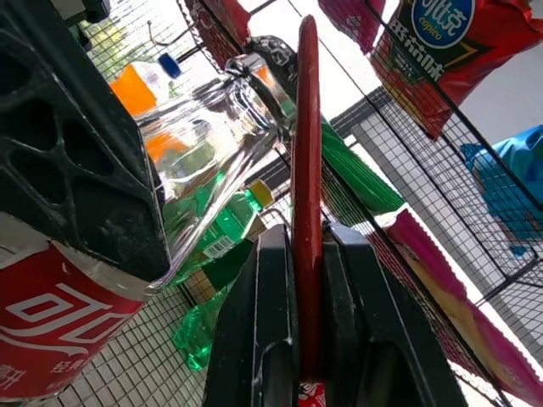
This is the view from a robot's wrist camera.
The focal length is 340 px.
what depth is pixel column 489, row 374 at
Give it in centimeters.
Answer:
20.8 centimetres, roughly.
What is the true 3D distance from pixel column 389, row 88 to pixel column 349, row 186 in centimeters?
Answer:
Best guess: 20.9 centimetres.
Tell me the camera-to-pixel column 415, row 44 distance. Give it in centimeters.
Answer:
The camera is 30.5 centimetres from pixel column 415, row 44.
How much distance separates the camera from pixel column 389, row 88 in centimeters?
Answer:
It's roughly 38.1 centimetres from the lens.
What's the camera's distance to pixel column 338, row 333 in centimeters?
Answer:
6.0 centimetres.
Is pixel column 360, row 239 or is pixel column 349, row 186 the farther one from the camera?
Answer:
The more distant is pixel column 349, row 186.
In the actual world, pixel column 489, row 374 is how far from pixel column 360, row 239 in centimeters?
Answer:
They're about 19.9 centimetres apart.
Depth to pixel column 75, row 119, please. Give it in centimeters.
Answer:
About 6.0 centimetres.
